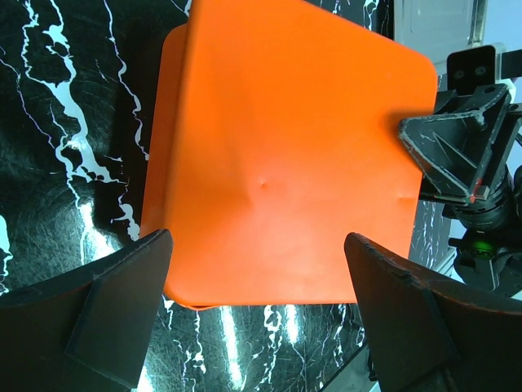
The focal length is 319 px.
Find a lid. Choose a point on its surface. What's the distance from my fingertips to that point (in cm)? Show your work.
Where the fingertips would meet: pixel (258, 240), depth ≈ 14.9 cm
Lid: pixel (285, 155), depth ≈ 18.9 cm
Ahead = object depth − fingertip depth = 18.9 − 14.9 = 4.0 cm
Right of the fingertips ≈ 1.6 cm
Down from the fingertips ≈ -4.5 cm
Distance = √(ahead² + right² + down²) = √(4.0² + 1.6² + (-4.5)²) = 6.2 cm
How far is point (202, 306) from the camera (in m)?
0.19
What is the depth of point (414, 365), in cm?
8.6
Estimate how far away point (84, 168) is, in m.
0.19
